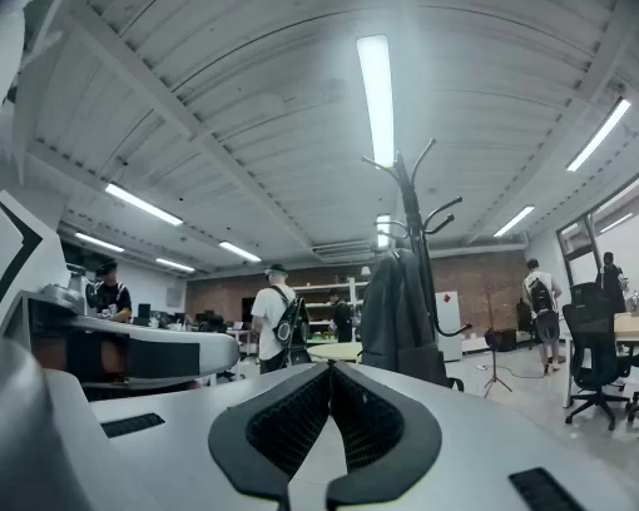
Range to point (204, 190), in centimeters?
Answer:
246.7
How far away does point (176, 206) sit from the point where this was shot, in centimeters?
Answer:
269.5
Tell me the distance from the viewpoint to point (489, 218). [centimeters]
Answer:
280.8
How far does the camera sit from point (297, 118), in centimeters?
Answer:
160.8
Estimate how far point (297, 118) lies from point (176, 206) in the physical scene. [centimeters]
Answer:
243.5
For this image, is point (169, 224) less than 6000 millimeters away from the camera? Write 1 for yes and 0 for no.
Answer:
1
